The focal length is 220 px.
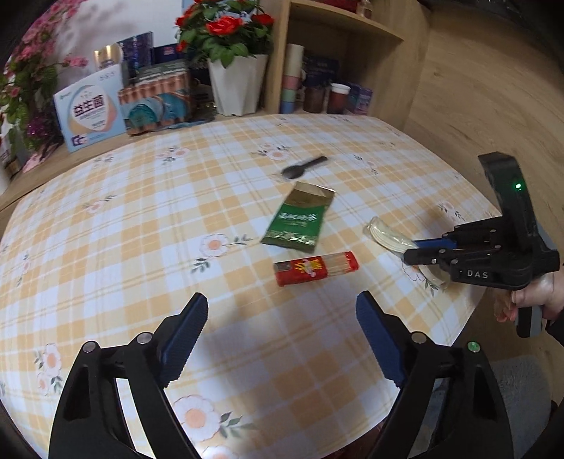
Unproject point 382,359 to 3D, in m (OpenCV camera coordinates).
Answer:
(0.042, 0.052, 0.072)

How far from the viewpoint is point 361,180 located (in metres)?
0.329

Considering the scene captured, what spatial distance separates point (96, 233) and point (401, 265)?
380 mm

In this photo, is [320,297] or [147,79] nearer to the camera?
[320,297]

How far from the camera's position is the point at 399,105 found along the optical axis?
24.18 inches

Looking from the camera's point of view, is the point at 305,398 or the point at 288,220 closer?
the point at 305,398

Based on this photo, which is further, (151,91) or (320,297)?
(151,91)

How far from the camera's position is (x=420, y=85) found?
539 mm

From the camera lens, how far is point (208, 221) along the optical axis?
0.238m

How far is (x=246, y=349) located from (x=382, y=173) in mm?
359

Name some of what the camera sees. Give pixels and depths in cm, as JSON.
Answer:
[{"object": "red-capped toothpick tube", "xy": [316, 267], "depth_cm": 19.8}, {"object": "green tea packet", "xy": [298, 222], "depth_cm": 22.9}, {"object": "wrapped black spoon", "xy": [305, 166], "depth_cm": 33.3}]

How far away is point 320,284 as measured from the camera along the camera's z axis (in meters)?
0.199

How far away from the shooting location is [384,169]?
0.372 metres

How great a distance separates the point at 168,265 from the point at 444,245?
0.962 feet

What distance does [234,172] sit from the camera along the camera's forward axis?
309 mm

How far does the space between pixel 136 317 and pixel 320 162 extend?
1.124ft

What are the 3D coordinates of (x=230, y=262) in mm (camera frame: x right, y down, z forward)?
(-49, 27, 205)

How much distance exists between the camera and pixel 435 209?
307mm
